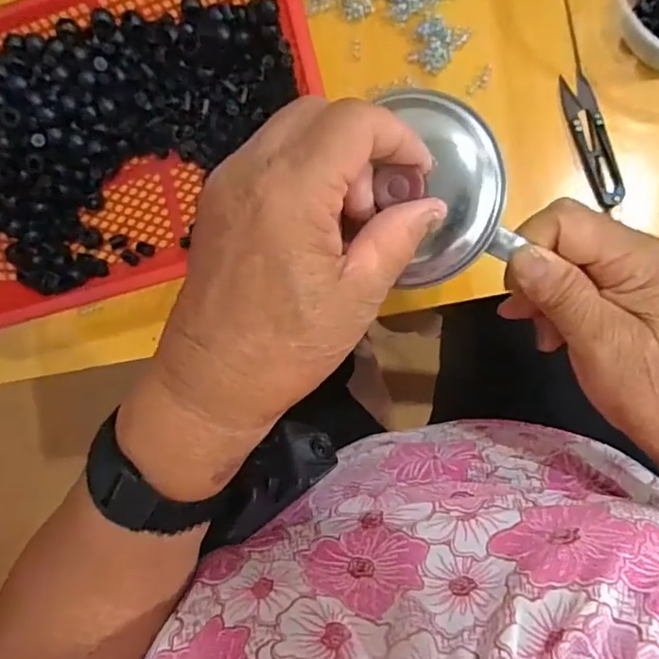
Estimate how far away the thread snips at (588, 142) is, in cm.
40.8
